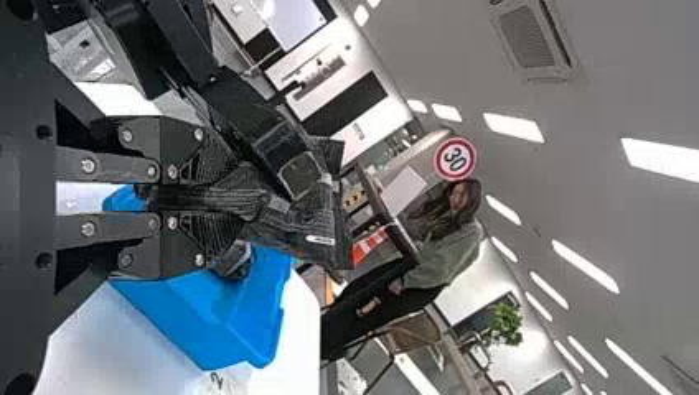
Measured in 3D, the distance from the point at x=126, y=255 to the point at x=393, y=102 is 763 centimetres.
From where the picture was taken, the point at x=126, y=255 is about 14 centimetres away.
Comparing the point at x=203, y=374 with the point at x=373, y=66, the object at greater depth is the point at x=373, y=66.
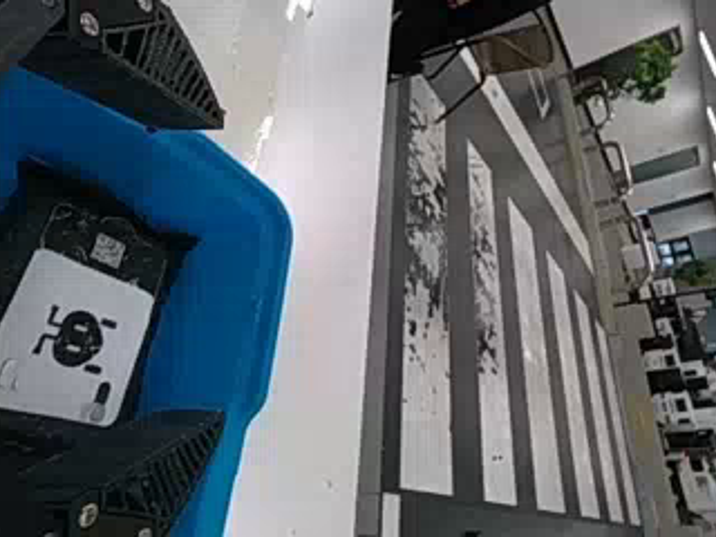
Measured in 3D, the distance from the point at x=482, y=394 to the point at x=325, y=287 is 221 centimetres.
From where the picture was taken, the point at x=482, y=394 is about 244 centimetres away.
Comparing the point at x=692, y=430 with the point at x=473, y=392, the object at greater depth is the point at x=692, y=430.
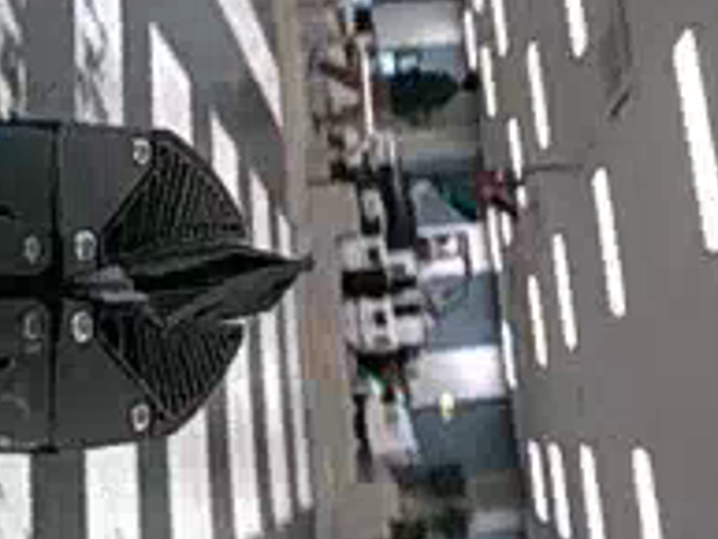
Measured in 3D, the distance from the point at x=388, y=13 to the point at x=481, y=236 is 387 centimetres.
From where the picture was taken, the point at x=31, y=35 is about 242 centimetres away.
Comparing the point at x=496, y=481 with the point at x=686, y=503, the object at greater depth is the point at x=496, y=481.
